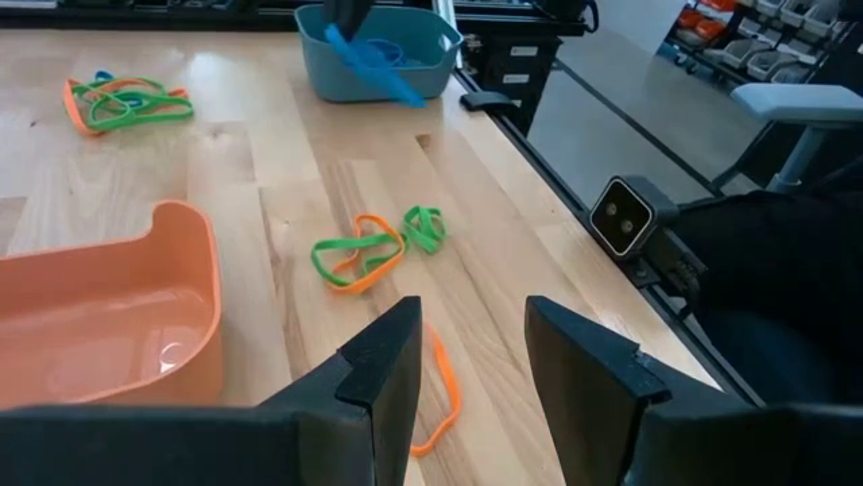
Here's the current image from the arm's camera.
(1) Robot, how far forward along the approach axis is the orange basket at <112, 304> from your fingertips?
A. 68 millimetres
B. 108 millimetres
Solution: B
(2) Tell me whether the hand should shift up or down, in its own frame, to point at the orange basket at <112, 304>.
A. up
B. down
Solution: B
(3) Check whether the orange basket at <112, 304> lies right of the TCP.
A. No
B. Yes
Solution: A
